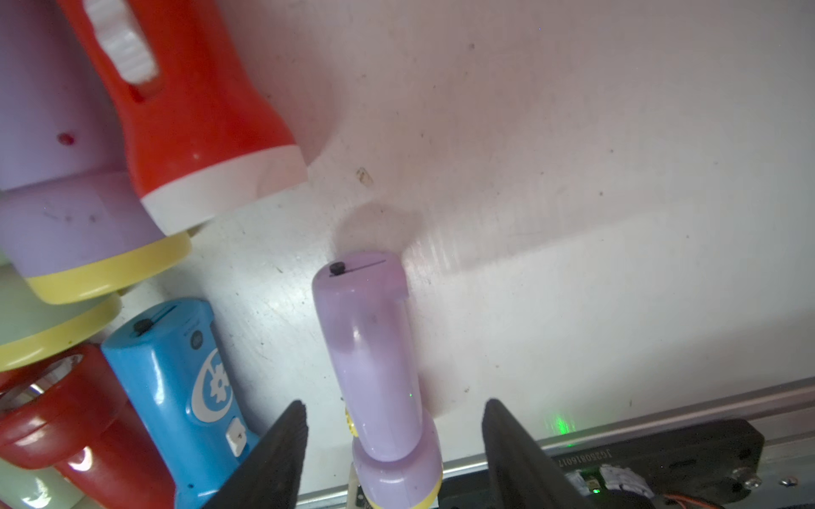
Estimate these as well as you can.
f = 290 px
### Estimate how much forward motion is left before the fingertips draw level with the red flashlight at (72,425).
2.1 cm

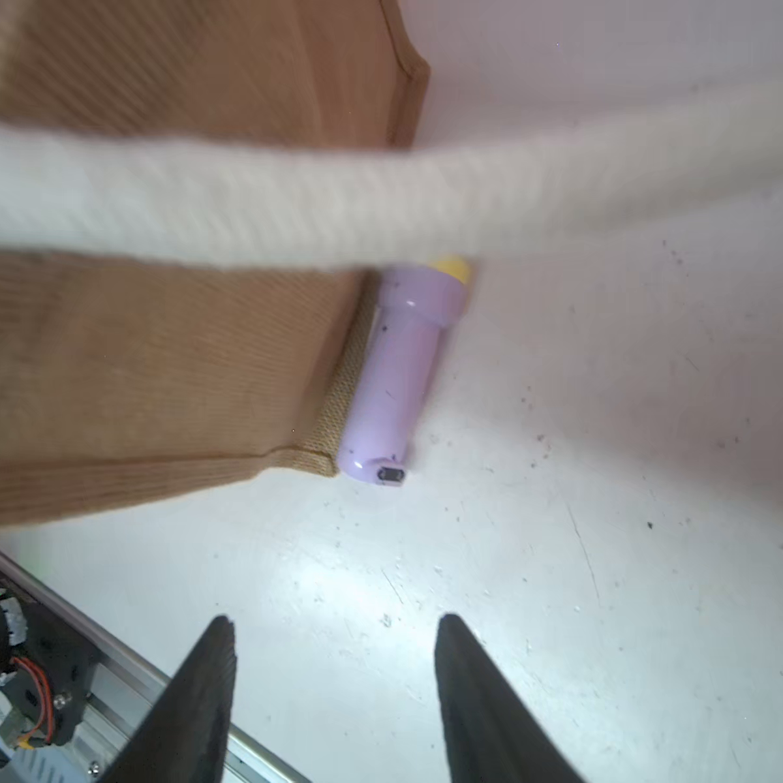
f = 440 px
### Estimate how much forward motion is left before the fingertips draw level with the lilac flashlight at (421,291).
15.9 cm

